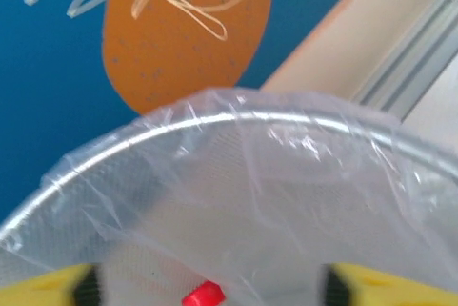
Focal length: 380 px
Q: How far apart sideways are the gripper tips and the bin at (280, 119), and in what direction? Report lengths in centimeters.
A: It comes to 2.9 cm right.
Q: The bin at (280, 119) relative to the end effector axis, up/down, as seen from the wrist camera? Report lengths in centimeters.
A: Estimate: 1.4 cm up.
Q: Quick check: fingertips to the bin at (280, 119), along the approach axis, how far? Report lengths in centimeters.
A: 7.2 cm in the pointing direction.
